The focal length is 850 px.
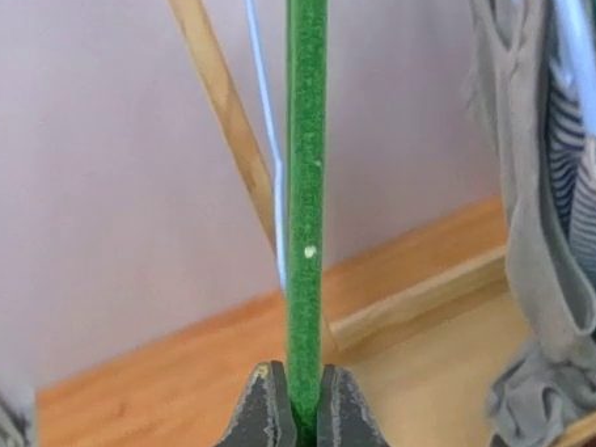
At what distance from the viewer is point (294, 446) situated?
103mm

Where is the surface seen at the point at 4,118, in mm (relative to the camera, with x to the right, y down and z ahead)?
(-267, -94, 785)

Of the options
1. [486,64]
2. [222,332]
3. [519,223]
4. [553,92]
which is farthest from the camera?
[222,332]

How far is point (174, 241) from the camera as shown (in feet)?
2.98

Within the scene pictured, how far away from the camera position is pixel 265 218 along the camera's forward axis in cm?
58.3

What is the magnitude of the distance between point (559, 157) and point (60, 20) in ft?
1.49

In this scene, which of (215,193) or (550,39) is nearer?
(550,39)

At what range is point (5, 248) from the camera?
855 millimetres

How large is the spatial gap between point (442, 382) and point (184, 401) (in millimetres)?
271

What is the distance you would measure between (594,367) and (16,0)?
0.57 metres

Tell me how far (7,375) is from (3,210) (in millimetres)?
212

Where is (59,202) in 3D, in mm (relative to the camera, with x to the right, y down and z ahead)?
(-235, -20, 845)

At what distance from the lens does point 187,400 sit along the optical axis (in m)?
0.88

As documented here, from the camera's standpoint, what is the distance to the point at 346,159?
913 millimetres

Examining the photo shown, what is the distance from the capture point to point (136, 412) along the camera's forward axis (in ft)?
2.91

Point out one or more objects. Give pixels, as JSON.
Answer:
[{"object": "bare green hanger", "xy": [305, 93]}]

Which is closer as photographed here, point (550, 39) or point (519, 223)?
point (550, 39)

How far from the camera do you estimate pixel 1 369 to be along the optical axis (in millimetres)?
933
